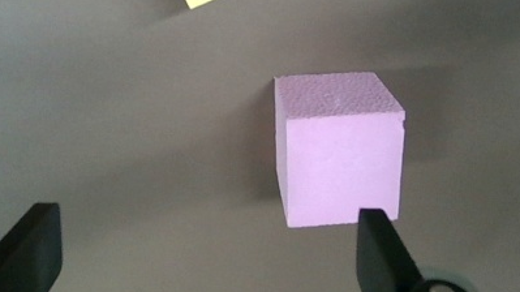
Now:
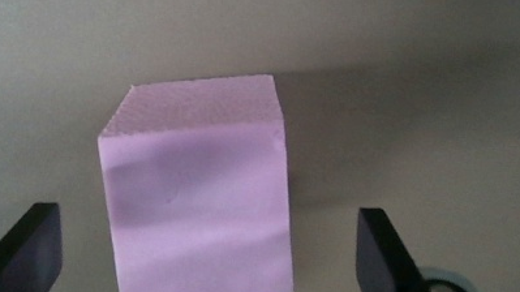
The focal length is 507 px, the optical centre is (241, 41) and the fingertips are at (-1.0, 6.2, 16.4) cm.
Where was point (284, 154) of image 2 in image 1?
[403, 132]
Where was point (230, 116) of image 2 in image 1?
[367, 107]
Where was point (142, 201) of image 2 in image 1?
[309, 159]
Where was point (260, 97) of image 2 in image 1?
[378, 92]
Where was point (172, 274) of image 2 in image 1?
[322, 206]
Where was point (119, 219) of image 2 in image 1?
[292, 171]
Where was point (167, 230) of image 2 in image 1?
[322, 178]
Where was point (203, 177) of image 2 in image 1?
[349, 145]
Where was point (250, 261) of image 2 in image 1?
[372, 198]
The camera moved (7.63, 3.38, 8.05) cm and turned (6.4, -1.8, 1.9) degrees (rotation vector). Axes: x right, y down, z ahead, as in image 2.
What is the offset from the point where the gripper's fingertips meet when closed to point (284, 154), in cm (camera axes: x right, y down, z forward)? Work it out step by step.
Same point in image 1: (403, 132)
Lens distortion: small
Without the rotation = (403, 132) rotated by (-6.4, 1.8, -1.9) degrees = (429, 187)
Parallax in x = 429 - 284 = 145 px
Pixels from centre = 429 - 241 = 188 px
Depth = (focal length * move right - pixels from centre * move ahead) / parallax = (507 * 7.63 - 188 * 8.05) / 145 = (3868.41 - 1513.4) / 145 = 2355.01 / 145 = 16.2 cm
Right of the camera = (x - centre x) * depth / focal length = (284 - 241) * 16.2 / 507 = 1.4 cm
Down from the camera = (y - centre y) * depth / focal length = (154 - 41) * 16.2 / 507 = 3.6 cm
Offset = (right, down, depth) - fingertips = (1.4, 3.6, 16.2) - (-1.0, 6.2, 16.4) = (2.4, -2.6, -0.2) cm
Between the fingers? no
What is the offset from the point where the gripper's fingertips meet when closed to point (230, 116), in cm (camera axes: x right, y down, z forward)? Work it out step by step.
Same point in image 1: (367, 107)
Lens distortion: small
Without the rotation = (367, 107) rotated by (-6.4, 1.8, -1.9) degrees = (390, 162)
Parallax in x = 390 - 230 = 160 px
Pixels from centre = 390 - 241 = 149 px
Depth = (focal length * move right - pixels from centre * move ahead) / parallax = (507 * 7.63 - 149 * 8.05) / 160 = (3868.41 - 1199.45) / 160 = 2668.96 / 160 = 16.7 cm
Right of the camera = (x - centre x) * depth / focal length = (230 - 241) * 16.7 / 507 = -0.4 cm
Down from the camera = (y - centre y) * depth / focal length = (116 - 41) * 16.7 / 507 = 2.5 cm
Offset = (right, down, depth) - fingertips = (-0.4, 2.5, 16.7) - (-1.0, 6.2, 16.4) = (0.6, -3.7, 0.3) cm
Between the fingers? no
